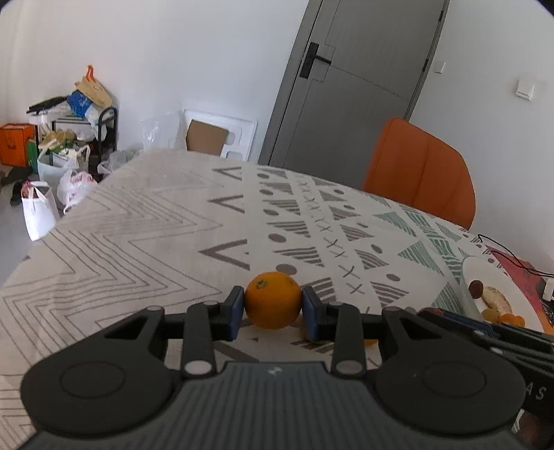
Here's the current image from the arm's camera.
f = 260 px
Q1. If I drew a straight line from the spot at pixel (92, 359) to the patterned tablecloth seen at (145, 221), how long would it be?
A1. About 19.0 cm.

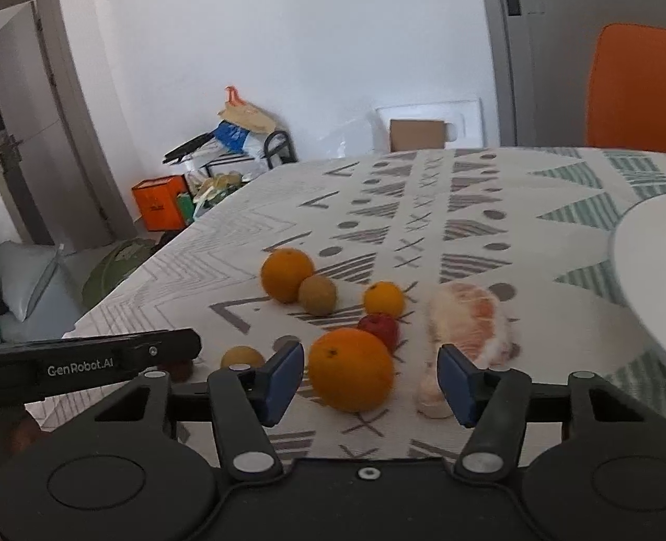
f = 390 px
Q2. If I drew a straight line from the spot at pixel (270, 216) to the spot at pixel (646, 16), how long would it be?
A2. About 162.9 cm.

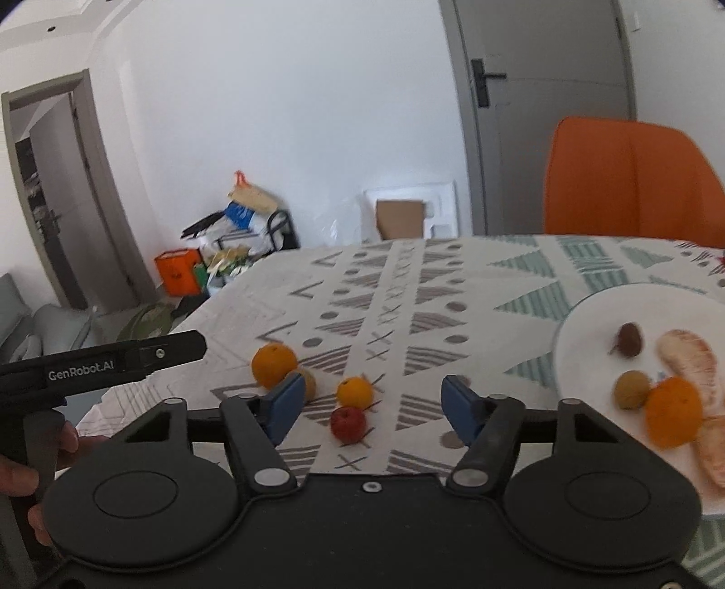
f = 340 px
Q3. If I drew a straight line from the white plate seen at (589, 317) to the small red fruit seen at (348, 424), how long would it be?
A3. About 18.7 cm.

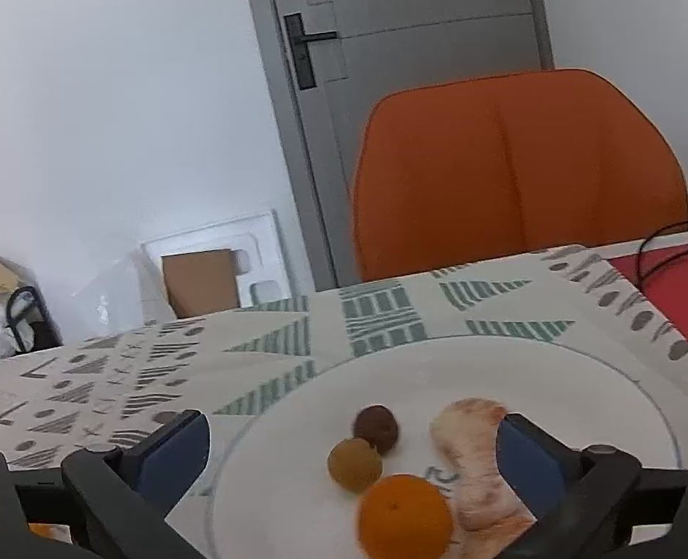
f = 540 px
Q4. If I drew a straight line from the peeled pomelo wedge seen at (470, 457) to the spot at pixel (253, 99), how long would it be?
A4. About 151.7 cm.

